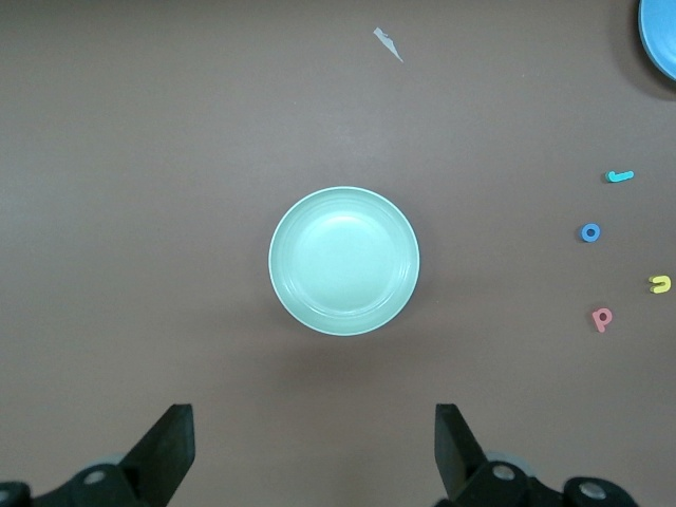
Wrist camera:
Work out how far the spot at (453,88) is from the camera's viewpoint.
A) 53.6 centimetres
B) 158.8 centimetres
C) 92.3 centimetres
A)
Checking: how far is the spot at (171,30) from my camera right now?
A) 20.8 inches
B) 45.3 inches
A)
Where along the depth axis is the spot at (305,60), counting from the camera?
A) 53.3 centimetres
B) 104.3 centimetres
A)
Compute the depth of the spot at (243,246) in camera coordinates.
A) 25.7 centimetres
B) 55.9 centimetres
B)
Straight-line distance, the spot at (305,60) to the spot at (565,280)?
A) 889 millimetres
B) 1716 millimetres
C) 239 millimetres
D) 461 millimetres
D)
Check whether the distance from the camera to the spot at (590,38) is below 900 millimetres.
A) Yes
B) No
A)
